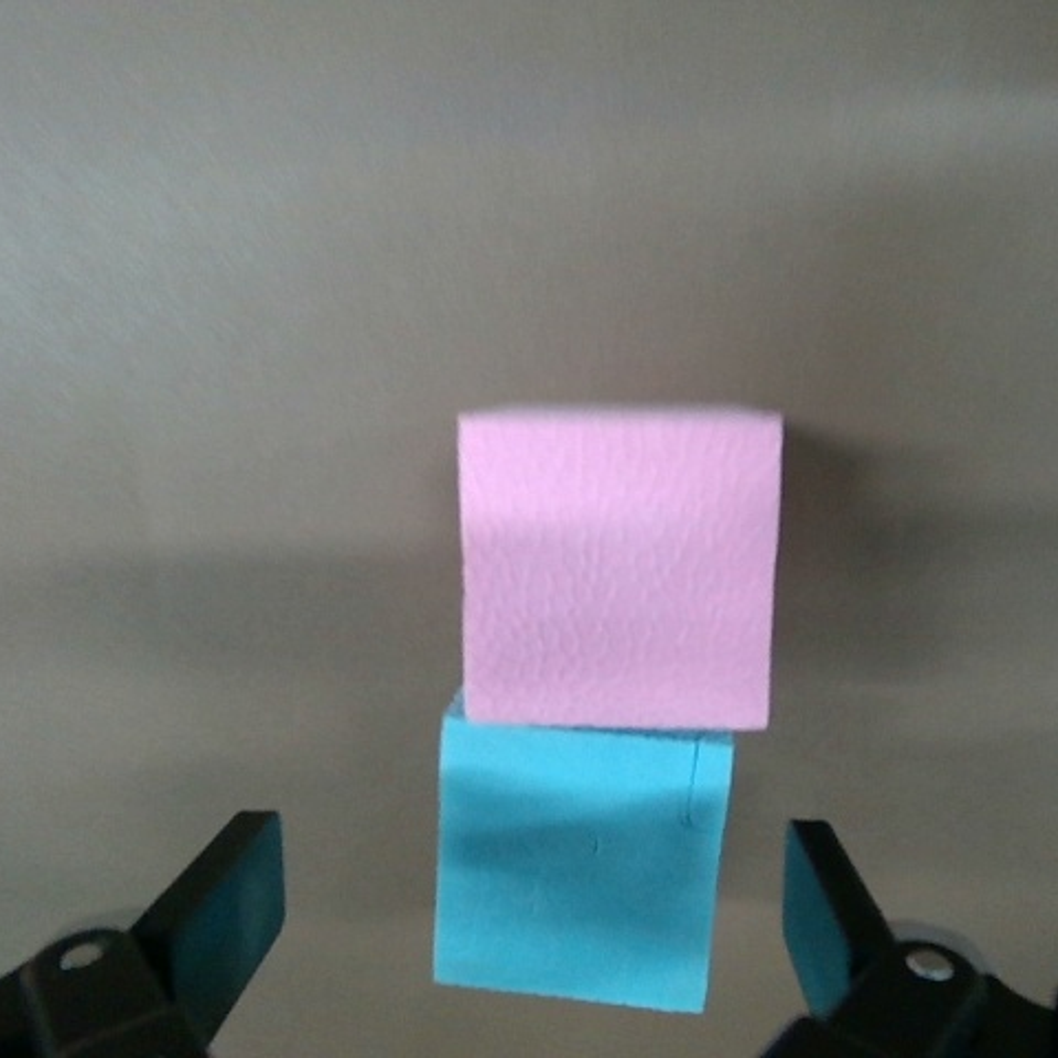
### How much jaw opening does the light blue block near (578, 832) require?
The real-world width of the light blue block near (578, 832) is close to 0.06 meters.

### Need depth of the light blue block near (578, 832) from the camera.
The light blue block near (578, 832) appears at a camera distance of 0.17 meters.

